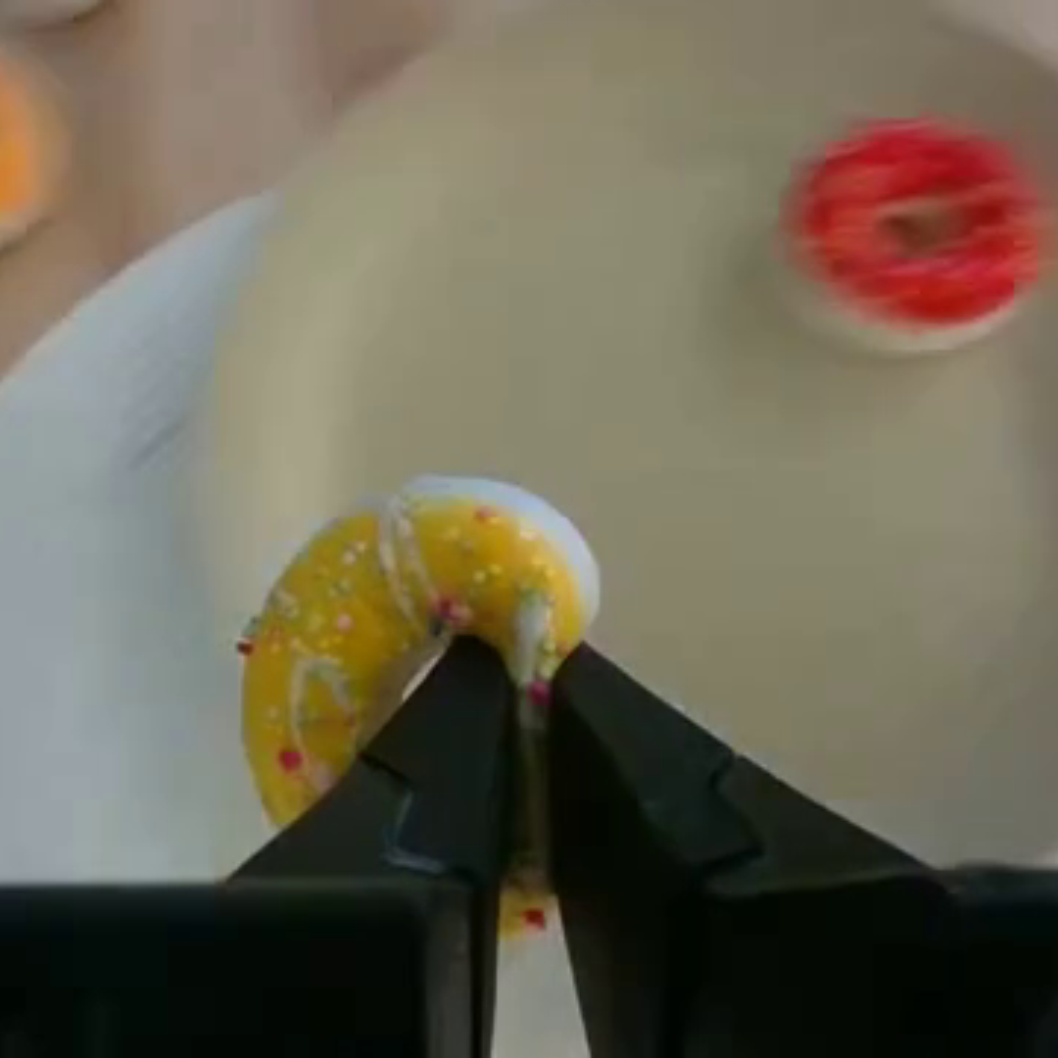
Question: Would the claim 'the red donut at (915,216) sits to the left of the yellow mini donut at (433,568) from the camera's view' be a mistake?
A: no
B: yes
Answer: B

Question: Which way should I push the yellow mini donut at (433,568) to get it closer to the red donut at (915,216): right or left, from the camera's view?
A: left
B: right
Answer: B

Question: With depth measured from the camera, does `depth(the red donut at (915,216)) > depth(the yellow mini donut at (433,568))` hold?
A: yes
B: no
Answer: A

Question: To move the beige plate at (930,548) toward the middle of the image, do I slide it left or right?
A: right
B: left
Answer: B

